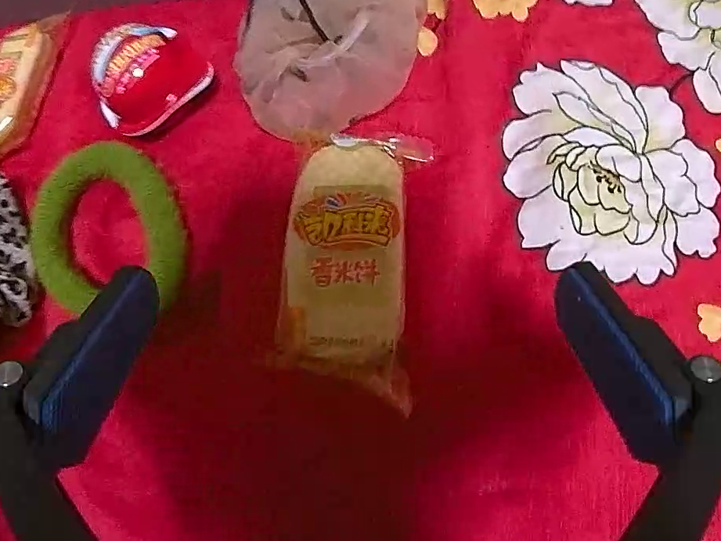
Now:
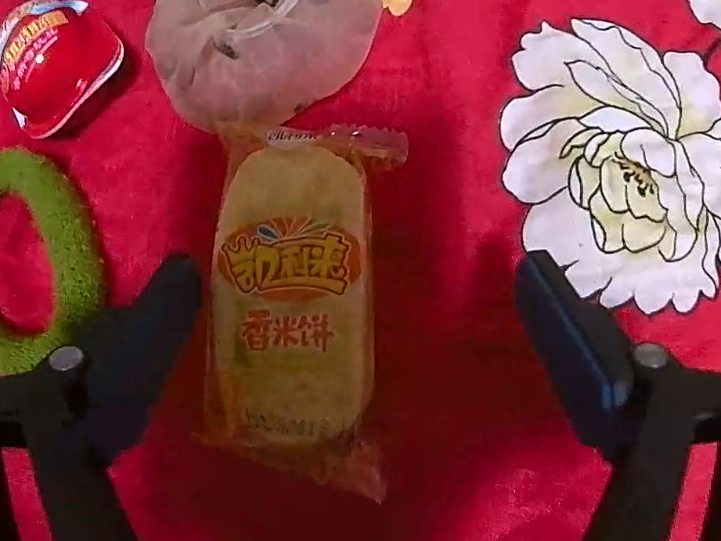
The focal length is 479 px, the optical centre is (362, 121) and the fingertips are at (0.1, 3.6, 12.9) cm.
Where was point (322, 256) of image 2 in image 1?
[372, 219]
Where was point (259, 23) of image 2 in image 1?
[325, 55]
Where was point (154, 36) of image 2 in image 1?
[241, 61]
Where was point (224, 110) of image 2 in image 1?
[295, 120]
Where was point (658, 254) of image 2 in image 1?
[624, 238]
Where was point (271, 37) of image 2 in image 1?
[333, 67]
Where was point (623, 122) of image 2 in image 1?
[598, 139]
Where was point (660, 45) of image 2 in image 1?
[633, 80]
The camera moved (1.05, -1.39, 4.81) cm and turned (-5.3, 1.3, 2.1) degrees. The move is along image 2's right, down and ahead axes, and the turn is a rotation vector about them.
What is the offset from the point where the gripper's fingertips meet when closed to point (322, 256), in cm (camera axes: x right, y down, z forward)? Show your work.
Match in image 1: (372, 219)
Lens distortion: small
Without the rotation = (372, 219) rotated by (5.3, -1.3, -2.1) degrees = (364, 173)
Parallax in y = 173 - 256 = -83 px
Pixels from centre = 173 - 121 = 52 px
Depth = (focal length × move down - pixels from centre × move ahead) / parallax = (479 × (-1.39) - 52 × 4.81) / (-83) = (-665.81 - 250.12) / (-83) = -915.93 / (-83) = 11.0 cm
Right of the camera = (x - centre x) × depth / focal length = (322 - 362) × 11.0 / 479 = -0.9 cm
Down from the camera = (y - centre y) × depth / focal length = (256 - 121) × 11.0 / 479 = 3.1 cm
From the fingertips = (right, down, depth) - fingertips = (-0.9, 3.1, 11.0) - (0.1, 3.6, 12.9) = (-1.0, -0.5, -1.9) cm
Between the fingers? yes
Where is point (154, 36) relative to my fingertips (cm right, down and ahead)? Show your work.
Match in image 1: (241, 61)
Lens distortion: too large to triangulate
Depth by eye ≈ 13.5 cm
Right of the camera ≈ -6.4 cm
Down from the camera ≈ -2.6 cm
From the fingertips = (right, down, depth) - fingertips = (-6.4, -2.6, 13.5) - (0.1, 3.6, 12.9) = (-6.5, -6.2, 0.6) cm
Between the fingers? no
